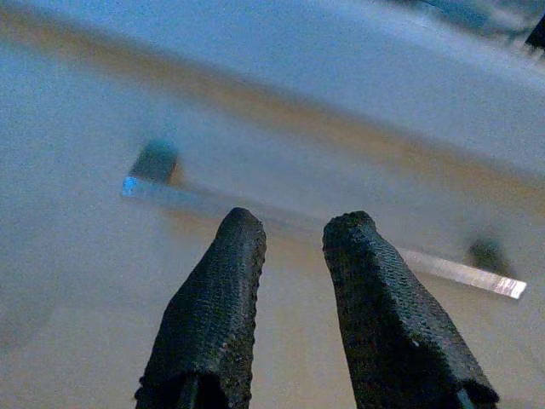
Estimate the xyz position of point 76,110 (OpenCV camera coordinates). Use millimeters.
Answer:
(-82, -37, 142)

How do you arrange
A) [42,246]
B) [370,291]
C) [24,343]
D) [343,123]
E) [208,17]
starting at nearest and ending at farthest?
[370,291] → [208,17] → [343,123] → [42,246] → [24,343]

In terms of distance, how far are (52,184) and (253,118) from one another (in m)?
0.103

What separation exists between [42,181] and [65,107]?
43 millimetres

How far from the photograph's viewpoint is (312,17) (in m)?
0.112

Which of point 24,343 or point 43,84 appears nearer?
point 43,84

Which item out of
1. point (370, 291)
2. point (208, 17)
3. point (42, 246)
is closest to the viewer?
point (370, 291)

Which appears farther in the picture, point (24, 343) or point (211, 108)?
point (24, 343)

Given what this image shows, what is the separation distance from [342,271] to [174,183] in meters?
0.097

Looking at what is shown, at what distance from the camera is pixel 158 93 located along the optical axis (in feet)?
0.443

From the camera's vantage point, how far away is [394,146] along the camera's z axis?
0.465 feet

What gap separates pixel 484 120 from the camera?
5.21 inches

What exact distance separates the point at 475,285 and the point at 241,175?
130mm

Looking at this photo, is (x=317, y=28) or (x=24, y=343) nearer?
(x=317, y=28)

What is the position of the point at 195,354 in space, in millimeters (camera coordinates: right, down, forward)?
(-12, 25, 55)

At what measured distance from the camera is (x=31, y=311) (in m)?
0.217

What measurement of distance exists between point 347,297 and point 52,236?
0.167 m

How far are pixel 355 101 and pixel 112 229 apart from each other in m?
0.132

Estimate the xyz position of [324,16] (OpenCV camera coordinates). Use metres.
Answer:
(0.017, -0.060, 0.111)

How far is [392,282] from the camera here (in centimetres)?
6.6

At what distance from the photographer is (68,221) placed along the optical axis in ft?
0.569

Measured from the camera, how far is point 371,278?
2.75 inches

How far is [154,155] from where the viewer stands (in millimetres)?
151
